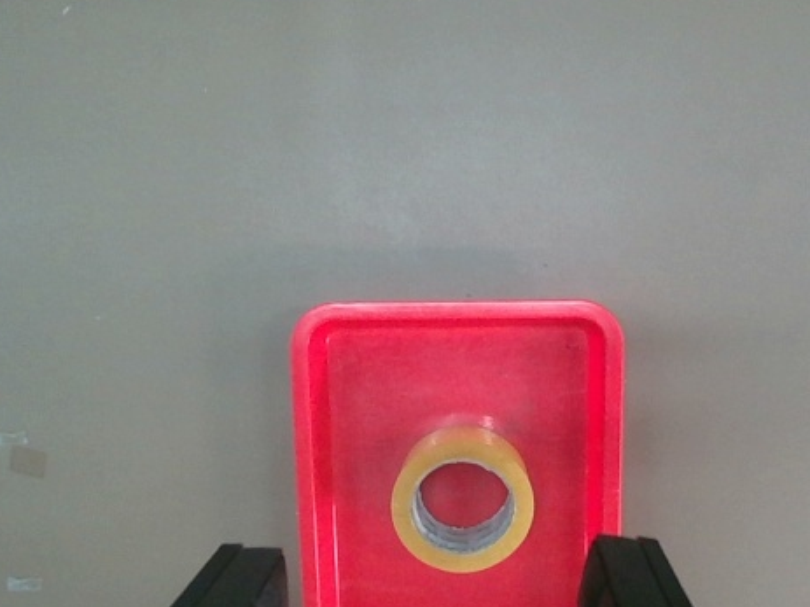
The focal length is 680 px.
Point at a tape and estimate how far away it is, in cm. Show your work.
Position in the image: (448, 548)
Edges: (462, 427), (462, 572)
Size in pixels = 572 − 427 = 145 px
Physical size ≈ 11.6 cm
Distance = focal length × physical size ÷ size in pixels = 680 × 11.6 ÷ 145 = 54.4 cm
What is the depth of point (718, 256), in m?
0.56
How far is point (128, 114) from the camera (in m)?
0.54
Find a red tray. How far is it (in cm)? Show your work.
Position in the image: (385, 373)
Edges: (299, 497), (618, 494)
Size in pixels = √((618 − 299)² + (497 − 494)²) = 319 px
Physical size ≈ 26.2 cm
Distance = focal length × physical size ÷ size in pixels = 680 × 26.2 ÷ 319 = 55.8 cm
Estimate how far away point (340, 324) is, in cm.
55.2
